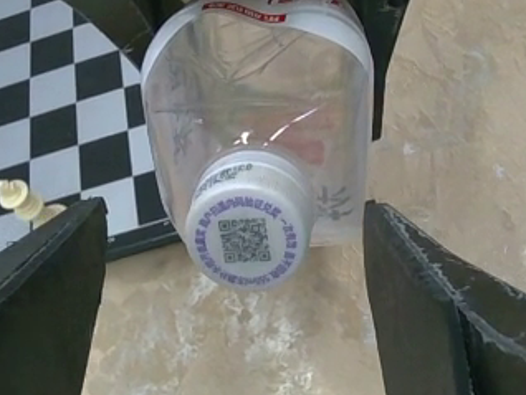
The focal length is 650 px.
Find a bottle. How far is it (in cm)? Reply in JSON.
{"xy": [255, 75], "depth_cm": 18.8}
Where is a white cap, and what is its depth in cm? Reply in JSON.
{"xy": [252, 215], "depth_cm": 14.6}
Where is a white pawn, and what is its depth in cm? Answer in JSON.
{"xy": [17, 199], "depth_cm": 35.4}
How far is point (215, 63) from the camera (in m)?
0.191
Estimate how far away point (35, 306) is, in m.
0.103
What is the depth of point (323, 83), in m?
0.187
